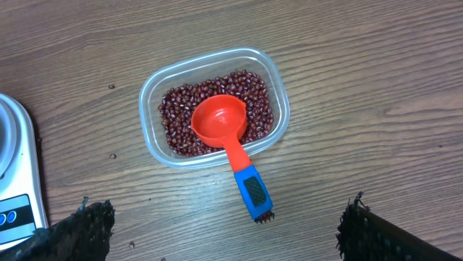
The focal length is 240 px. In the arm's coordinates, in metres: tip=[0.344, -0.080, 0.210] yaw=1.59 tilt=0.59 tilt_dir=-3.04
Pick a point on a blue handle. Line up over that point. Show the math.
Blue handle: at (253, 191)
Spot straight below the gripper: (236, 188)
Offset right in the picture ≈ 0.015 m
Offset up in the picture ≈ -0.001 m
Picture right, in the arm's axes = (cos(yaw), sin(yaw)) = (cos(1.59), sin(1.59)) = (-0.019, 1.000)
Picture up, in the arm's axes = (-sin(yaw), cos(yaw)) = (-1.000, -0.019)
Move = offset right * picture right + offset up * picture up = 0.015 * (-0.019, 1.000) + (-0.001) * (-1.000, -0.019) = (0.001, 0.015) m
Target = tip + move = (0.344, -0.080) + (0.001, 0.015) = (0.345, -0.065) m
Distance to move = sqrt(0.001^2 + 0.015^2) = 0.015 m
Lined up already (within 0.02 m)? 0.015 < 0.02, so yes
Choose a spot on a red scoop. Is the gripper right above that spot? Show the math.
Red scoop: at (221, 122)
Spot straight below the gripper: (236, 188)
Offset right in the picture ≈ -0.022 m
Offset up in the picture ≈ 0.073 m
Picture right, in the arm's axes = (cos(yaw), sin(yaw)) = (cos(1.59), sin(1.59)) = (-0.019, 1.000)
Picture up, in the arm's axes = (-sin(yaw), cos(yaw)) = (-1.000, -0.019)
Move = offset right * picture right + offset up * picture up = -0.022 * (-0.019, 1.000) + 0.073 * (-1.000, -0.019) = (-0.073, -0.023) m
Target = tip + move = (0.344, -0.080) + (-0.073, -0.023) = (0.271, -0.103) m
Distance to move = sqrt((-0.073)^2 + (-0.023)^2) = 0.077 m
Lined up (within 0.02 m)? 0.077 >= 0.02, so no
